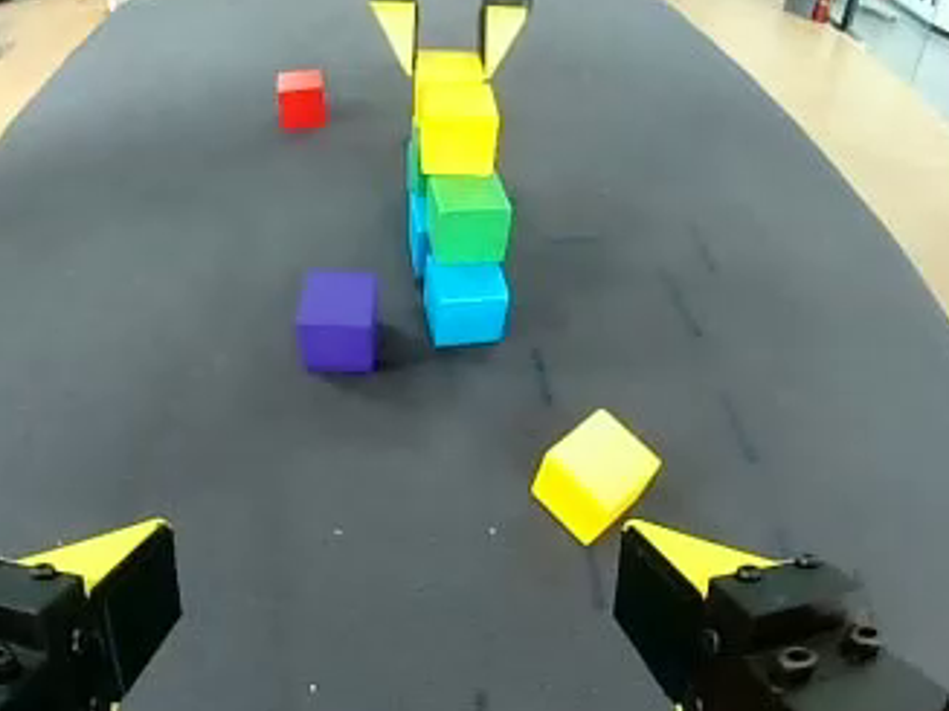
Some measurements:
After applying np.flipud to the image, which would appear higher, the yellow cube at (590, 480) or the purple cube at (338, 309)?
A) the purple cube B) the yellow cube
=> B) the yellow cube
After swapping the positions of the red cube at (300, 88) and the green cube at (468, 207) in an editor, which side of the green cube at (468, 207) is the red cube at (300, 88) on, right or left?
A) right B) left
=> A) right
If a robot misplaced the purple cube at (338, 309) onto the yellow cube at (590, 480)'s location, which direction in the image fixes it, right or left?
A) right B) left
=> B) left
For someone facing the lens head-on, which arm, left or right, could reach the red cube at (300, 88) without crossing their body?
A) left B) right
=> B) right
